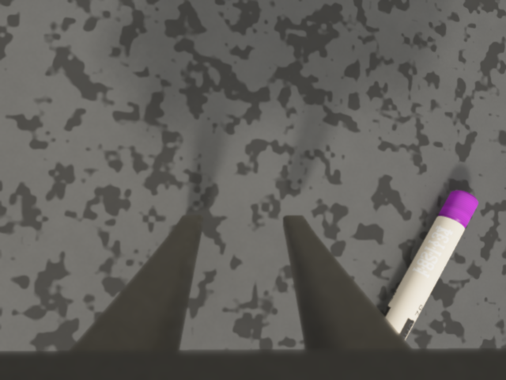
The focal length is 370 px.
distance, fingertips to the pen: 6.6 centimetres
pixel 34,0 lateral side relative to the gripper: left
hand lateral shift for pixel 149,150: left by 3.0 centimetres
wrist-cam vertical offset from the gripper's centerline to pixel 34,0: up by 6.5 centimetres
